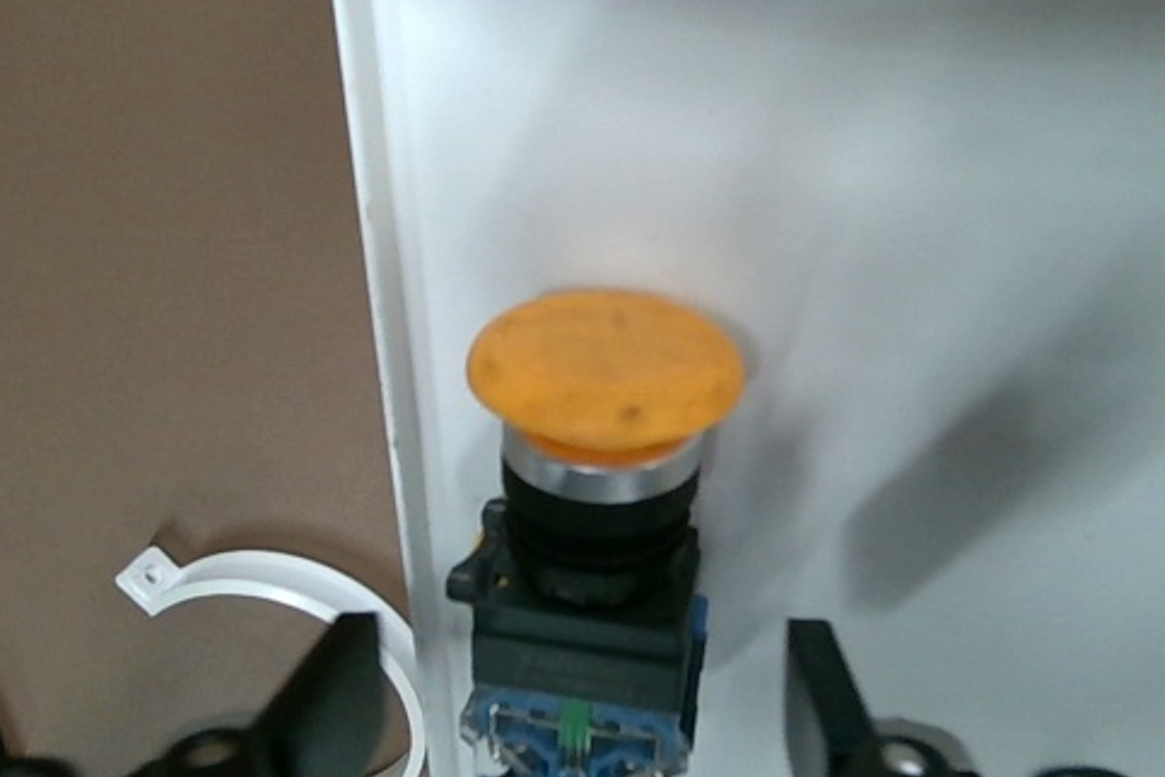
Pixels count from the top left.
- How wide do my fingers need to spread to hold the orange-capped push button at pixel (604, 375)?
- 2.7 centimeters
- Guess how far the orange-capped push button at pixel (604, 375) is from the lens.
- 13.1 centimeters
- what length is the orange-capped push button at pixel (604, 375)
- 4.0 centimeters
